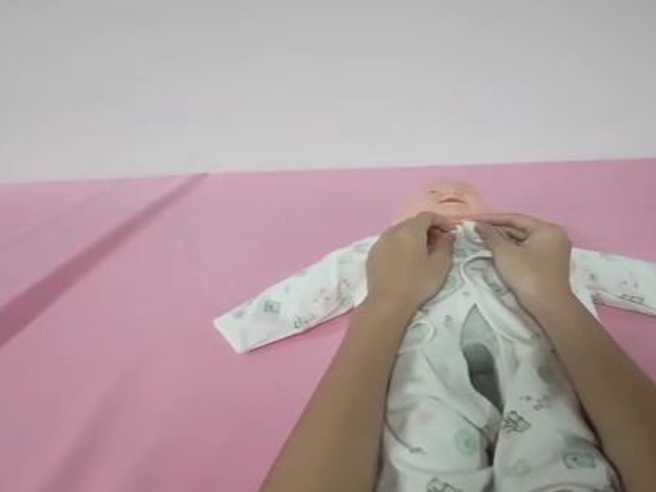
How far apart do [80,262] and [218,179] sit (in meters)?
0.351

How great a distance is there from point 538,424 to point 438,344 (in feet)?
0.317

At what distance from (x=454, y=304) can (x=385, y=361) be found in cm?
8.2

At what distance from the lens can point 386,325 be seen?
352 mm

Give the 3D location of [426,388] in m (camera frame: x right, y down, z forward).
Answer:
(0.066, 0.124, 0.320)

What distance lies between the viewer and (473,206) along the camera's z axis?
1.640ft

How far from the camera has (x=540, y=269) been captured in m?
0.357

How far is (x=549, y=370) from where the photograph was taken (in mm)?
329

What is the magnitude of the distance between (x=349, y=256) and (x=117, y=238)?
0.396 m

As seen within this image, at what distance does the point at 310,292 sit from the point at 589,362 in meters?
0.264

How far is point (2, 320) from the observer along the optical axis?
0.574m

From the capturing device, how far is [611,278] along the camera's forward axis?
0.435 meters

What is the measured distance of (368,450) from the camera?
29.7cm

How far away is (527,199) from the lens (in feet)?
2.394

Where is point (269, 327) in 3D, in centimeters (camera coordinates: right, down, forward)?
(-5.4, 10.3, 47.8)

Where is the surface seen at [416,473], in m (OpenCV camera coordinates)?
(0.052, 0.175, 0.282)

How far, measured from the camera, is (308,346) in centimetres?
47.4

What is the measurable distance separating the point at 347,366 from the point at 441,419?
74mm
